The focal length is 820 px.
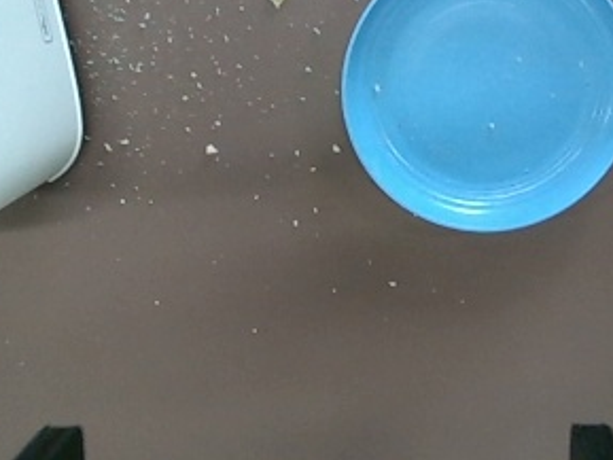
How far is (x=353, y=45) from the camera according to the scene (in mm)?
531

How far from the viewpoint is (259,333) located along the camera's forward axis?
2.077ft

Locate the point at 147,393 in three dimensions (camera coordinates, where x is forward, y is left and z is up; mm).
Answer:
(658, 119, -122)

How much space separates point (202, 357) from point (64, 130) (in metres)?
0.20

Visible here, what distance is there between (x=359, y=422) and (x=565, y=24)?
33.6cm

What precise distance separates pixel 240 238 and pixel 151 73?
134 millimetres

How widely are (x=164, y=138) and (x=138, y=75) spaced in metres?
0.05

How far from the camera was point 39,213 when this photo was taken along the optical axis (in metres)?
0.62

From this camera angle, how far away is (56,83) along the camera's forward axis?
0.54m

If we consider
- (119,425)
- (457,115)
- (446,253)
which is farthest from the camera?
(119,425)

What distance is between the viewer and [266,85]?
571 mm

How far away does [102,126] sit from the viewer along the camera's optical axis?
1.939 feet

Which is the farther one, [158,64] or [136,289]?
[136,289]

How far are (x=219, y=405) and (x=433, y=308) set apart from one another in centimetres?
18.2

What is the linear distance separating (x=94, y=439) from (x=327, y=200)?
0.27 m

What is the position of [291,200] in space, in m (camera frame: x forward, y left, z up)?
(0.596, 0.010, 0.022)

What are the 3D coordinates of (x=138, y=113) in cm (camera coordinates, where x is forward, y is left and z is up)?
(58.6, 11.7, 8.3)

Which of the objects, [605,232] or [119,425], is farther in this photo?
[119,425]

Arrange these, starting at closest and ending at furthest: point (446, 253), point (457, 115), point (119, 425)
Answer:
point (457, 115) → point (446, 253) → point (119, 425)

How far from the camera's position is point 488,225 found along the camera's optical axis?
56.3cm

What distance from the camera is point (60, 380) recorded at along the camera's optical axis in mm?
661

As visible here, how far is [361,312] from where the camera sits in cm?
62.0

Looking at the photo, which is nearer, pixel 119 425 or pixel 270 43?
pixel 270 43
